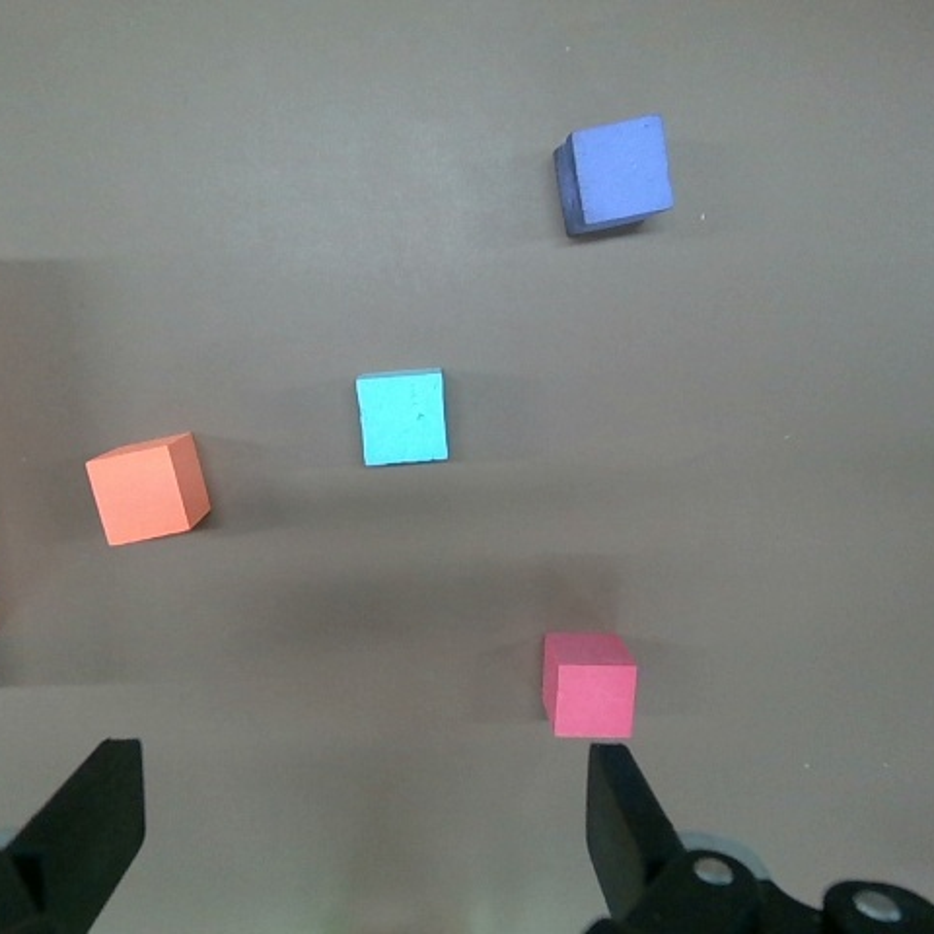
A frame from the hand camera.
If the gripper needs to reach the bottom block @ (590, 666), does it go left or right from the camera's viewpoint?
Right

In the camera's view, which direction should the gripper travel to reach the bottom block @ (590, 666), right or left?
Right

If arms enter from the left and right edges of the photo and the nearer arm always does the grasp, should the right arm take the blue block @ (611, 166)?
Yes

